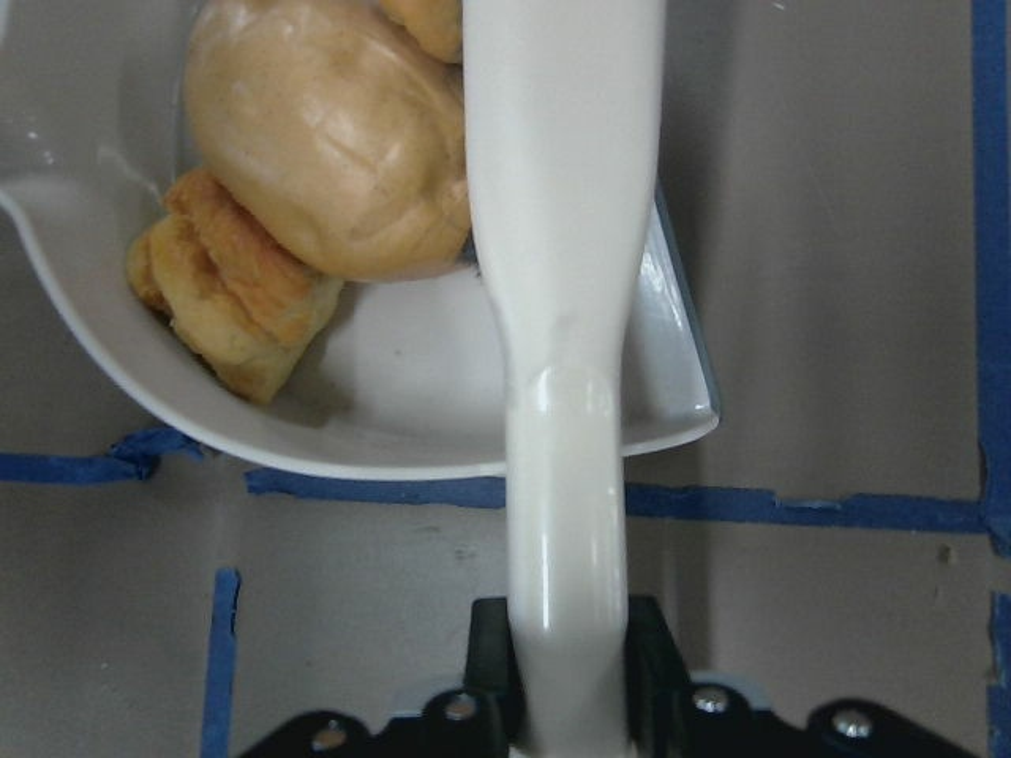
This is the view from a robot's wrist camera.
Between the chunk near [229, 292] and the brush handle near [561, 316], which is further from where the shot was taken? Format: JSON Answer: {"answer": "chunk"}
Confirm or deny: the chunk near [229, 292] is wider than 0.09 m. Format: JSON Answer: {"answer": false}
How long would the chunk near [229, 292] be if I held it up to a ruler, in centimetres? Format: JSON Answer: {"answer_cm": 5.7}
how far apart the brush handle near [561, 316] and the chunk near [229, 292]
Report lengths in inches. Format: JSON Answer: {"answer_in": 4.4}
